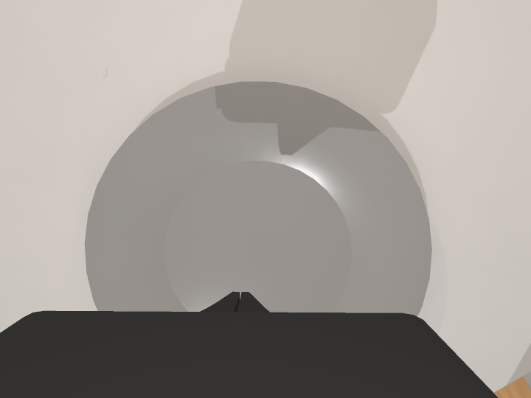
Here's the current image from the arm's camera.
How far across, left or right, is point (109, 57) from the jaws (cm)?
For point (109, 57): 9.6cm to the left.
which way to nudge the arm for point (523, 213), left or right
Pretty sure it's right.
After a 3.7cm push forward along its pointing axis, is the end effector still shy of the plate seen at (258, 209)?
Yes.
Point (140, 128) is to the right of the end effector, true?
No.
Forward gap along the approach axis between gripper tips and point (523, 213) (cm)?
Still 8.9cm.
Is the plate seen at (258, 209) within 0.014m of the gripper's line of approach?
No.
